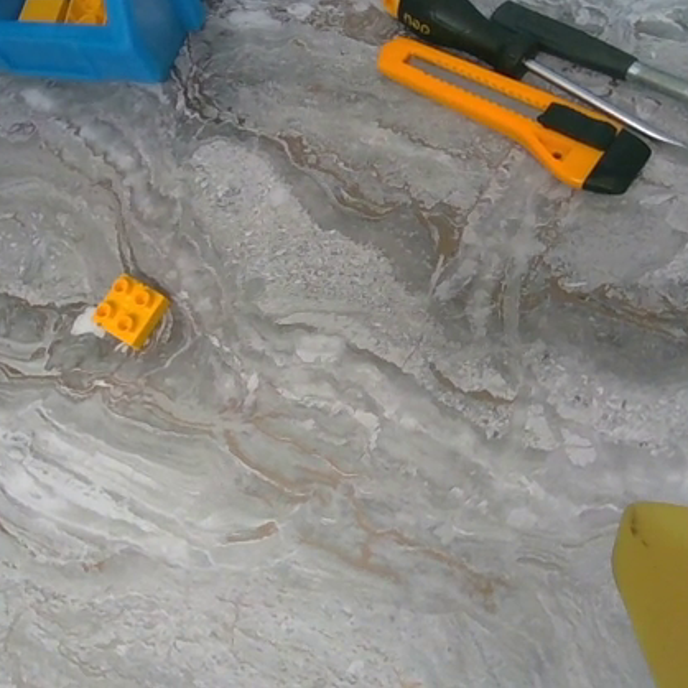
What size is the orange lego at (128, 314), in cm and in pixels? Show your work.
Real span ≈ 3.1 cm
Opposite edges: (115, 335), (147, 285)
Apparent span = √((147 - 115)² + (335 - 285)²) = 59 px
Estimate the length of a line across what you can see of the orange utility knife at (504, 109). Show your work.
Real span ≈ 15.3 cm
Opposite edges: (381, 48), (635, 175)
Apparent span = √((635 - 381)² + (175 - 48)²) = 284 px
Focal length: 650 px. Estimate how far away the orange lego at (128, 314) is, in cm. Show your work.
Distance from the camera = focal length · real span / apparent span = 650 · 3.1 / 59 = 34.2 cm
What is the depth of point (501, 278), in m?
0.310
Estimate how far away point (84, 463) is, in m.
0.328
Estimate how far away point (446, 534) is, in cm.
27.4
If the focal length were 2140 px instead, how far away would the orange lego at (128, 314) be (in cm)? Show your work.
Distance from the camera = focal length · real span / apparent span = 2140 · 3.1 / 59 = 112.4 cm
